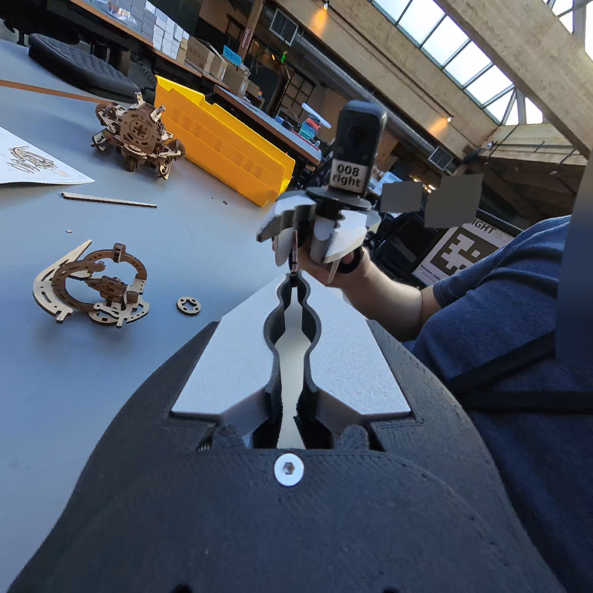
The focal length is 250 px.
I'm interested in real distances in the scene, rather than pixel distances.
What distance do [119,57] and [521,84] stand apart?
4819 millimetres

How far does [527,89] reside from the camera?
3312 millimetres

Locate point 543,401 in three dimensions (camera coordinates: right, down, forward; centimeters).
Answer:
(18.4, 7.8, 18.5)

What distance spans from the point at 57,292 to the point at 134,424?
0.155 metres

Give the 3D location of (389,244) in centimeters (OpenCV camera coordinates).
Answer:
(95.3, -53.1, 253.8)

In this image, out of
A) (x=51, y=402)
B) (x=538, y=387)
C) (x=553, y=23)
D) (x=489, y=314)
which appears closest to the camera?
(x=51, y=402)

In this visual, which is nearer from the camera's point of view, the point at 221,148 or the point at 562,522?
the point at 562,522

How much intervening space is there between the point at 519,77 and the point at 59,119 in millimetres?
5066

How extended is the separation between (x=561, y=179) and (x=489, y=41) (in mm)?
3224

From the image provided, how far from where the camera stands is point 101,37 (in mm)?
2011

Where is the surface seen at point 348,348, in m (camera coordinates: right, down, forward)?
(0.017, 0.017, 0.084)

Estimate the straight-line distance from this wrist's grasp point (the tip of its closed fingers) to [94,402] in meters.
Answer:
0.142

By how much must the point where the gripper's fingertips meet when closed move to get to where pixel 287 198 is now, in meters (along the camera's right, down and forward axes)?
(-0.008, -0.079, 0.084)

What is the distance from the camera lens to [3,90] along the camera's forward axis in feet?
1.099

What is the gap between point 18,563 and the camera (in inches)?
3.84

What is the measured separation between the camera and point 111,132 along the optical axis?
344 mm

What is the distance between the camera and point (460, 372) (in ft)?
0.801

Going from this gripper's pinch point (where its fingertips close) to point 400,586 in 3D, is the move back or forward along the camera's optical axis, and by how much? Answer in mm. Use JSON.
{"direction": "back", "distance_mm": 116}

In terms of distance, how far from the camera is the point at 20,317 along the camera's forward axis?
6.21 inches

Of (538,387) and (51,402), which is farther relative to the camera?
(538,387)

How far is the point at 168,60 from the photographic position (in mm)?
2651

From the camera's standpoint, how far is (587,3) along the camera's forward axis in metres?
3.524

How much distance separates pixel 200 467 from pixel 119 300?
0.520ft

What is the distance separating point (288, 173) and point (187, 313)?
0.595 metres

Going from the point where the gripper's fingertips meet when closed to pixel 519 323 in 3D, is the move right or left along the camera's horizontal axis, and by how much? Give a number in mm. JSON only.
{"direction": "right", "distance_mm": 206}

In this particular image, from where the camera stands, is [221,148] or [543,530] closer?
[543,530]

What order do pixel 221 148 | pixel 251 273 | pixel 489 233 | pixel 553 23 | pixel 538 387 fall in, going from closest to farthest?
pixel 538 387 < pixel 251 273 < pixel 221 148 < pixel 489 233 < pixel 553 23
